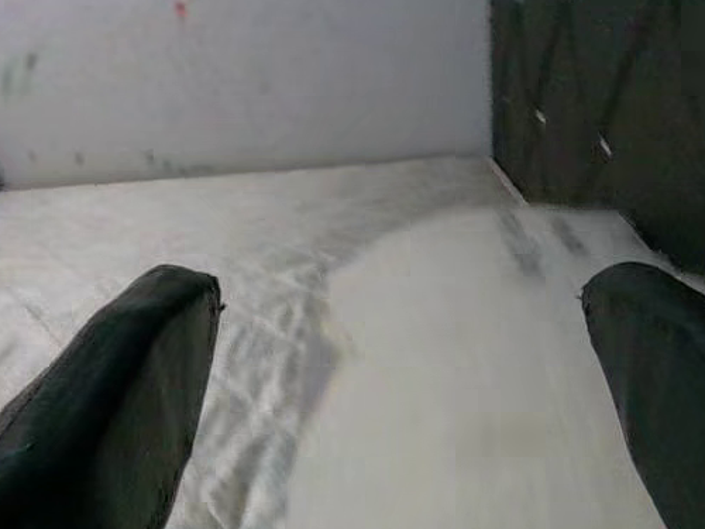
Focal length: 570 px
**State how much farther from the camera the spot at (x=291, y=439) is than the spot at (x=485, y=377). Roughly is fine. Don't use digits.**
Twenty-two centimetres.

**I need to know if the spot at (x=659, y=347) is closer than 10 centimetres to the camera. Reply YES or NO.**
YES.

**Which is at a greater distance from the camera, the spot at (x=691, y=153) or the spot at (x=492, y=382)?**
The spot at (x=691, y=153).

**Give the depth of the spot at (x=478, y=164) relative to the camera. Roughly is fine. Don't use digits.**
One hundred twenty-four centimetres.

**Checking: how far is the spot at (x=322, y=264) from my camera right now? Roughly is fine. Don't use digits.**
Eighty-five centimetres.

